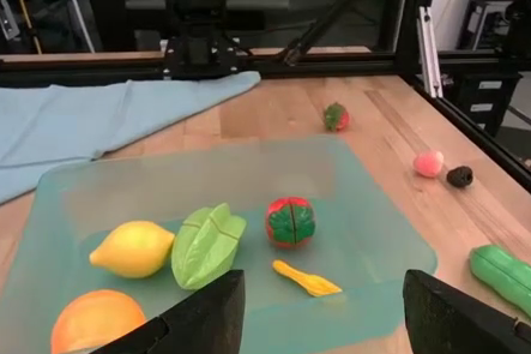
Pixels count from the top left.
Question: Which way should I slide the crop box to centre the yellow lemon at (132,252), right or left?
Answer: left

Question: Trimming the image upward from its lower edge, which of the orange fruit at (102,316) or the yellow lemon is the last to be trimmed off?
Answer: the yellow lemon

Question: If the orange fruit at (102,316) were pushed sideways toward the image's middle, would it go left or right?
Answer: right

